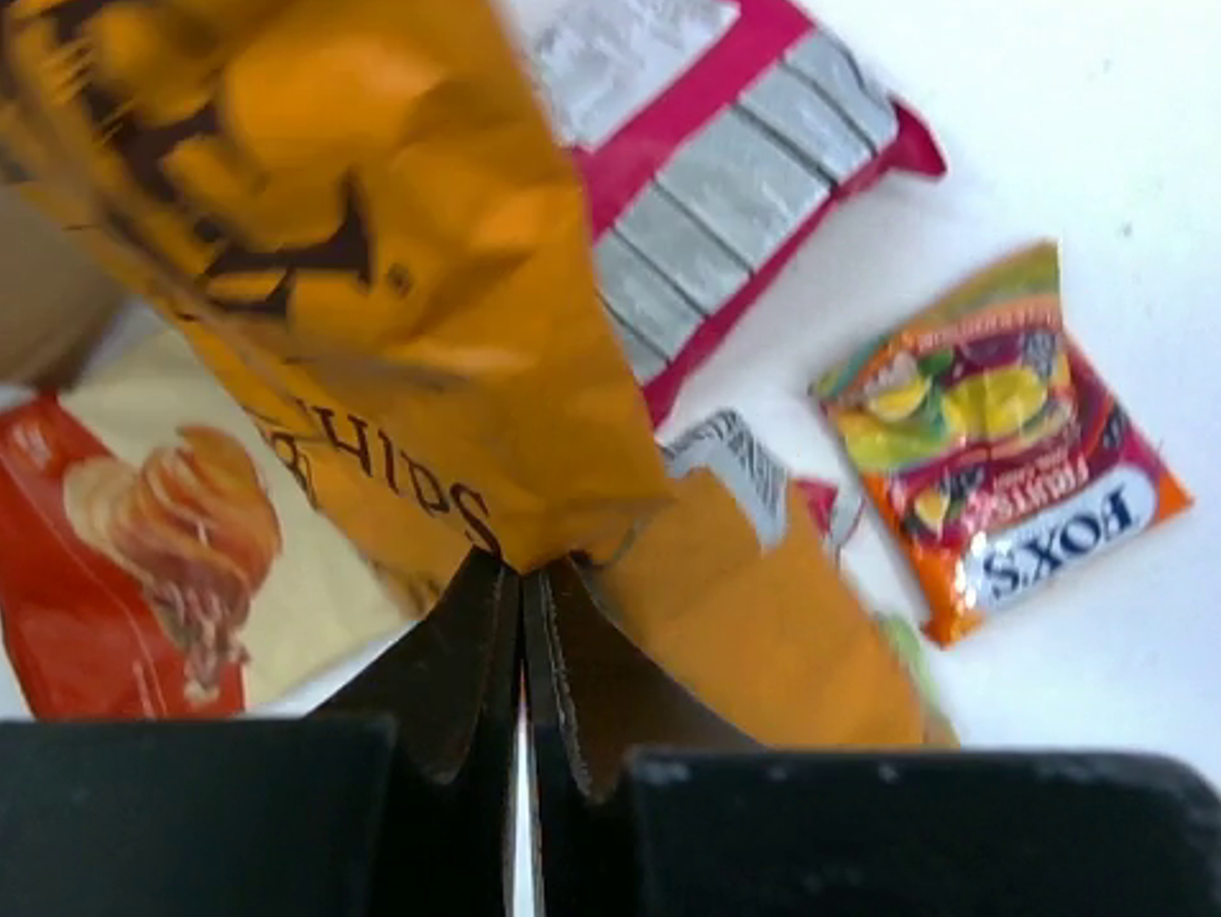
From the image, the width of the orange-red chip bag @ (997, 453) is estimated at 0.119 m.
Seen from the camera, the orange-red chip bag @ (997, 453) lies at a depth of 0.468 m.
